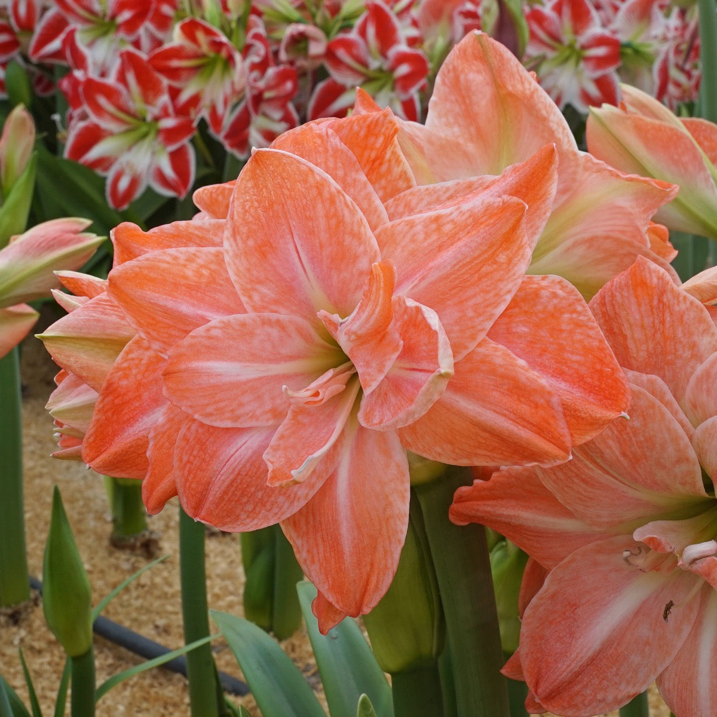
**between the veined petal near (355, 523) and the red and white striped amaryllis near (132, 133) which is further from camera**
The red and white striped amaryllis

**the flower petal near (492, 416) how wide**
2.2 inches

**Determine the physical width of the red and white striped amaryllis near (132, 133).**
5.5 inches

